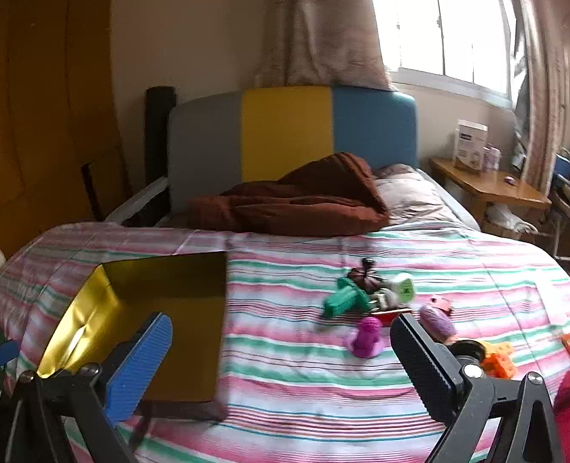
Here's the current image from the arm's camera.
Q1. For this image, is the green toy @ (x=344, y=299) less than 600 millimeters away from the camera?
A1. yes

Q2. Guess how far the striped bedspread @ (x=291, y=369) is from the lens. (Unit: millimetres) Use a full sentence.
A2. From the look of it, the striped bedspread @ (x=291, y=369) is 295 millimeters from the camera.

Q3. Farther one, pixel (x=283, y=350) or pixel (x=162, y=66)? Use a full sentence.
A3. Of pixel (x=283, y=350) and pixel (x=162, y=66), the one farther from the camera is pixel (x=162, y=66).

